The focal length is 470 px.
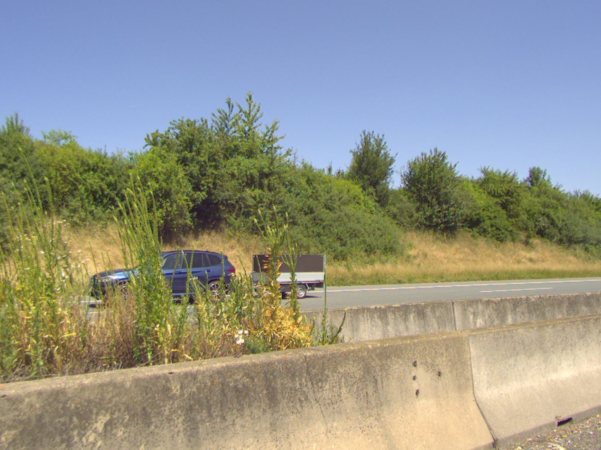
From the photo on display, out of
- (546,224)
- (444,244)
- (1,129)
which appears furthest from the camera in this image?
(546,224)

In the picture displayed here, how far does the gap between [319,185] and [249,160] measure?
20.7 ft

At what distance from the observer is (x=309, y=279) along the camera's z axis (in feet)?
57.0

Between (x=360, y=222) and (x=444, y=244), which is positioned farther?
(x=444, y=244)

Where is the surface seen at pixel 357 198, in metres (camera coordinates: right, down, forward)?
(4.36, -1.94, 36.84)

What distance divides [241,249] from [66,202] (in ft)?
33.7

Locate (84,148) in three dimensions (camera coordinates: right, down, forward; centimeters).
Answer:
(-1247, -430, 2593)

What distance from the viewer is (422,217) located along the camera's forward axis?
4214cm

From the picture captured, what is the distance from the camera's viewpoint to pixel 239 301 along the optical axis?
3.59 m

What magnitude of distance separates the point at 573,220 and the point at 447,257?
22.8m

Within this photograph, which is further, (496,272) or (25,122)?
(496,272)

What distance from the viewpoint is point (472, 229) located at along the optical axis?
46115 millimetres

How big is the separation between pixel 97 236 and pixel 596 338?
2363cm

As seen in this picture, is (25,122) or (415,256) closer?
(25,122)

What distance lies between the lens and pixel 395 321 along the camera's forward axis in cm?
601

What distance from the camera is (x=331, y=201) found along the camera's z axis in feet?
113

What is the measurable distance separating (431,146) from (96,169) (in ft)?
99.7

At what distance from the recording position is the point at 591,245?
53223mm

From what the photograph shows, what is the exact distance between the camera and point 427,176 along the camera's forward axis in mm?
43116

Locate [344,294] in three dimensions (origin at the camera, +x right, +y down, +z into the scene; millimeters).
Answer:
(1579, 2449, 17287)

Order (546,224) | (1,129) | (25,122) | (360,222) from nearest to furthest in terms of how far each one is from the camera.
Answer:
(1,129) → (25,122) → (360,222) → (546,224)

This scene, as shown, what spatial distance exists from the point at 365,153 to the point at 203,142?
53.4 feet

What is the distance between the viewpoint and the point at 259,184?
104 feet
